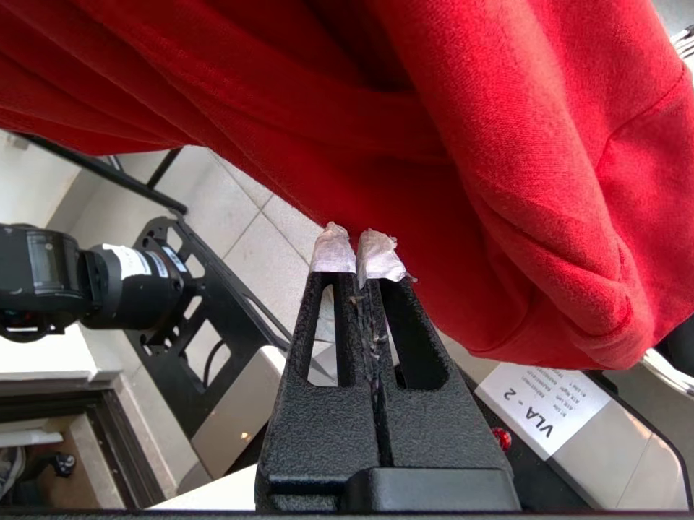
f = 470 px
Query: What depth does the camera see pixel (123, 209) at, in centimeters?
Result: 136.1
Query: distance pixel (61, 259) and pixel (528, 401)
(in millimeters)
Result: 498
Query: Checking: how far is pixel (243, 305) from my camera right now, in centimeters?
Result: 46.2
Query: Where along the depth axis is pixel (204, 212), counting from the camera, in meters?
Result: 1.218
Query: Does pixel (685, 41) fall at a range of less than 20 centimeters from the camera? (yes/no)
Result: no
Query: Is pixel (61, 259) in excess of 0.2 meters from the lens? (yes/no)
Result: yes
